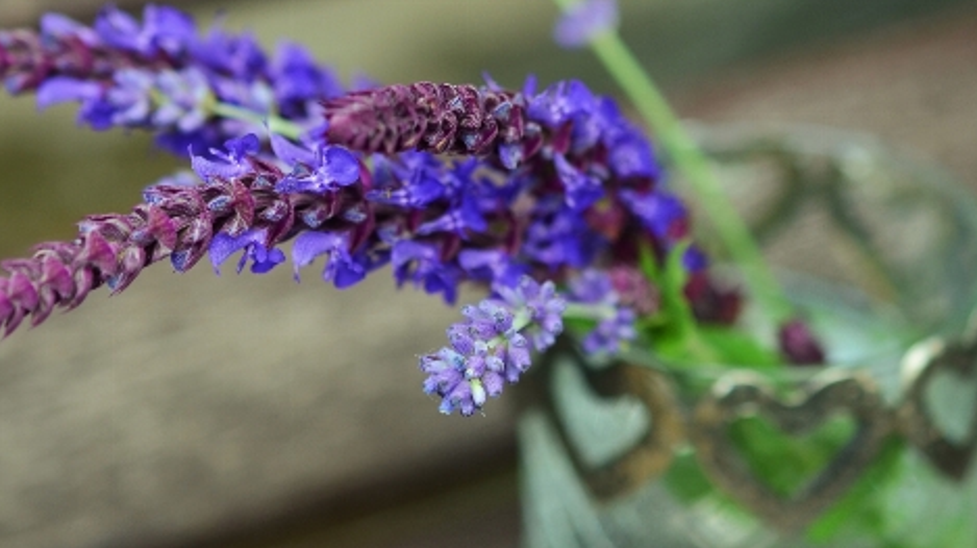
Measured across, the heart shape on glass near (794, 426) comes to 30mm.
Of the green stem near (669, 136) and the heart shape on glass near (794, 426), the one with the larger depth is the green stem.
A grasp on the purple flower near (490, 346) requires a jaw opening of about 11mm.
